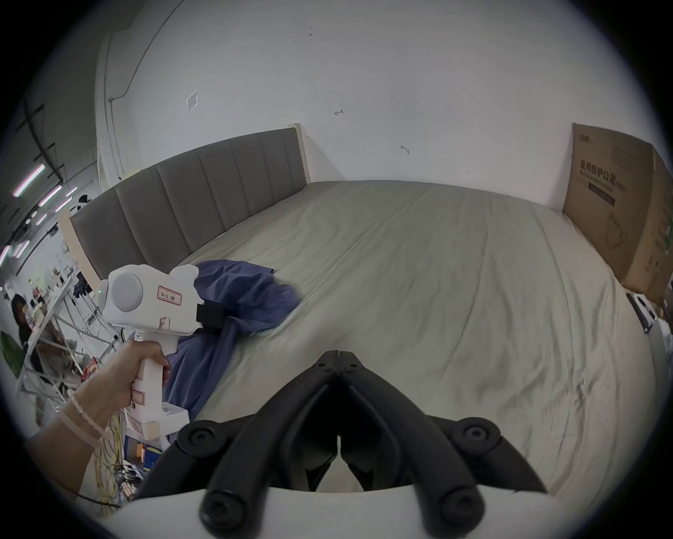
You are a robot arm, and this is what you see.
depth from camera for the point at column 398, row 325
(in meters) Roughly 0.273 m from the viewpoint.
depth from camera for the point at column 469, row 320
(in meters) Roughly 0.253 m from the viewpoint.
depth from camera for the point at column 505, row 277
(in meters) Roughly 0.302 m from the viewpoint.
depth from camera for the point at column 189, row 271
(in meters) Roughly 0.243 m from the viewpoint.
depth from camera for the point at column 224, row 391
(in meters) Roughly 0.214 m from the viewpoint.
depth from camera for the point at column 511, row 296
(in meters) Roughly 0.264 m from the viewpoint.
